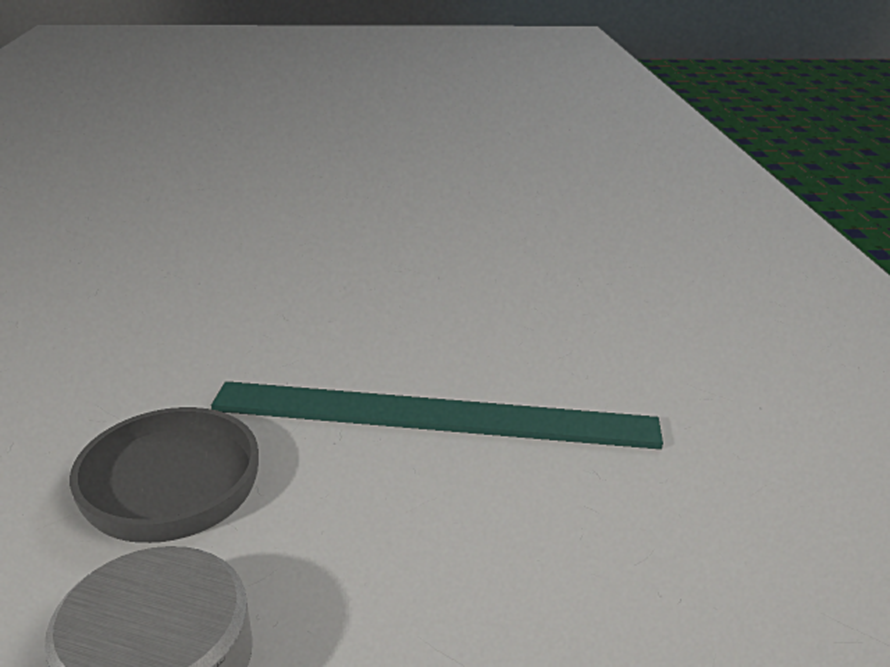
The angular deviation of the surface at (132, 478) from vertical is 90°.
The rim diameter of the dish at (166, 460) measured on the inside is 4 inches.
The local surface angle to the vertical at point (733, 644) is 90°.
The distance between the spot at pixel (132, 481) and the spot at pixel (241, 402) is 4 inches.
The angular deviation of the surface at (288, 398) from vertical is 90°.
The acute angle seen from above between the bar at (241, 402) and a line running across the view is 6°.
